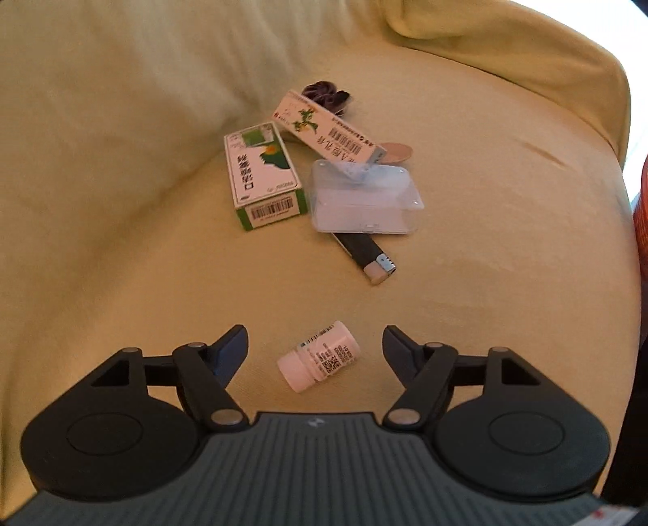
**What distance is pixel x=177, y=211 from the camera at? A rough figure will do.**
Somewhere near 275 mm.

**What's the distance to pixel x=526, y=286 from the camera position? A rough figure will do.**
The depth is 213 mm.

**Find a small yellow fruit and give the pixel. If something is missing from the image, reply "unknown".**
unknown

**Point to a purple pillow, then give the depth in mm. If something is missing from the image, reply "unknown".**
unknown

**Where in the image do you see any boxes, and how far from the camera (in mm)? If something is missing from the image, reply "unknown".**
x=263, y=175, 248 mm

